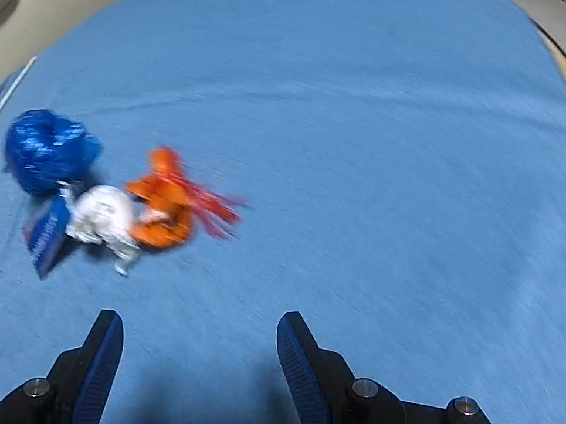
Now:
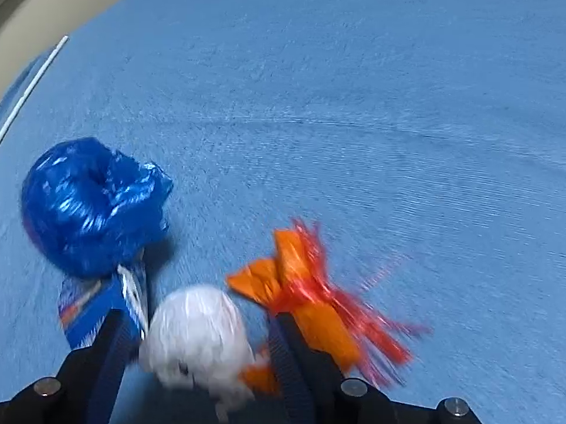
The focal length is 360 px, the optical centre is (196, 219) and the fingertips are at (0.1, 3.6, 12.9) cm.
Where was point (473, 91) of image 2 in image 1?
[315, 61]
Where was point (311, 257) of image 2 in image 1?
[173, 163]
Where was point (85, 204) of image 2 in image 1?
[41, 140]
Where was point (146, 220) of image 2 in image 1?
[78, 152]
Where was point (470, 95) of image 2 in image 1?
[312, 64]
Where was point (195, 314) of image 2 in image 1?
[100, 195]
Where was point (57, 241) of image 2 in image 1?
[23, 162]
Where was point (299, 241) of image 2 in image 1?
[165, 155]
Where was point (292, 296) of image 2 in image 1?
[156, 182]
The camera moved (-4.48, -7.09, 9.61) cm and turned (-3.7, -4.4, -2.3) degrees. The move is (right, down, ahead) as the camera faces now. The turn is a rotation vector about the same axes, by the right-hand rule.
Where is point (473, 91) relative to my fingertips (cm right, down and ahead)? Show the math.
Same point in image 1: (315, 61)
Lens distortion: too large to triangulate
Depth ≈ 16.3 cm
Right of the camera ≈ 17.2 cm
Down from the camera ≈ -8.0 cm
From the fingertips = (right, down, depth) - fingertips = (17.2, -8.0, 16.3) - (0.1, 3.6, 12.9) = (17.1, -11.6, 3.4) cm
Would closing now pinch that exact spot? no
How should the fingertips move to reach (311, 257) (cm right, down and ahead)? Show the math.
Same point in image 1: (173, 163)
Lens distortion: small
Corrected for the turn = (173, 163) rotated by (3.7, 4.4, 2.3) degrees = (203, 139)
Disparity in y = 139 - 257 = -118 px
Pixels from centre = 139 - 219 = -80 px
Depth = (focal length · move down - pixels from centre · move ahead) / disparity = (360 · (-7.09) - (-80) · 9.61) / (-118) = (-2552.4 - (-768.8)) / (-118) = -1783.6 / (-118) = 15.1 cm
Right of the camera ≈ 5.0 cm
Down from the camera ≈ 1.6 cm
From the fingertips = (right, down, depth) - fingertips = (5.0, 1.6, 15.1) - (0.1, 3.6, 12.9) = (4.9, -2.0, 2.2) cm
Would closing now pinch that exact spot? no
